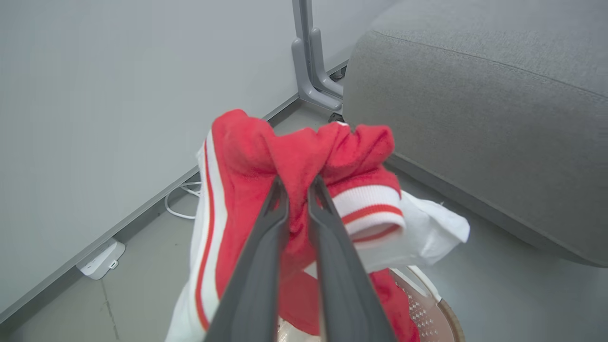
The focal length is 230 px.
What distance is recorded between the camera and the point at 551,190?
30.1cm

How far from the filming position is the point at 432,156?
42.2 cm

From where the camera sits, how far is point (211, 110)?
55.9 cm

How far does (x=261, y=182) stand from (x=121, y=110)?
1.525ft

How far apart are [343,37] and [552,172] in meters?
0.691

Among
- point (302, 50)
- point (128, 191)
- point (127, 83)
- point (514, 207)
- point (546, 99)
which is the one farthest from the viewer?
point (302, 50)

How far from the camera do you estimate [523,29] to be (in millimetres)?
298

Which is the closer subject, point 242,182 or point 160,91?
point 242,182

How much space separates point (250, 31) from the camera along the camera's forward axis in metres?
0.535

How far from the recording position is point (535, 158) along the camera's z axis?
0.298 meters

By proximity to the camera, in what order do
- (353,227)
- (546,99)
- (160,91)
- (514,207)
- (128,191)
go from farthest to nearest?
(128,191), (160,91), (514,207), (546,99), (353,227)

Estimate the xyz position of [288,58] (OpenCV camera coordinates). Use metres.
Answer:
(-0.043, -0.297, 0.657)

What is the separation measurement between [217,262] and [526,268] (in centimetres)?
58.5

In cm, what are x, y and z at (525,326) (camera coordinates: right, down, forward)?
(37.6, 27.8, 36.4)

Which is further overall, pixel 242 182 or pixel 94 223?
pixel 94 223

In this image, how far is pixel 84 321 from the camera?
465 millimetres

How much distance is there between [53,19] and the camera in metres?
0.303

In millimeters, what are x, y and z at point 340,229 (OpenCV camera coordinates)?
(11, 20, 68)

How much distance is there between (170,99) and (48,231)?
13.73 inches

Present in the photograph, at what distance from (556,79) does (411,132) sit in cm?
20.2

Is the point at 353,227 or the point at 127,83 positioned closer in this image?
the point at 353,227

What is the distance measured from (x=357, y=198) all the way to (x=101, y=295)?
2.262 ft

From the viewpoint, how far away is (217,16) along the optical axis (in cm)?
46.8
